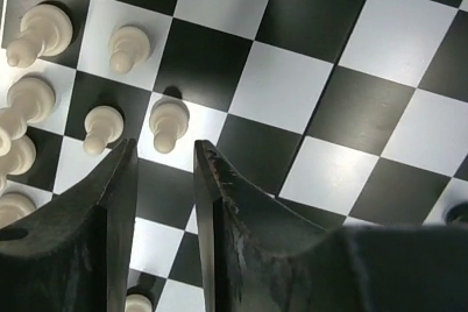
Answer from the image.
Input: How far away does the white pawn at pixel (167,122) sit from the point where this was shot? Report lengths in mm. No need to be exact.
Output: Roughly 178 millimetres.
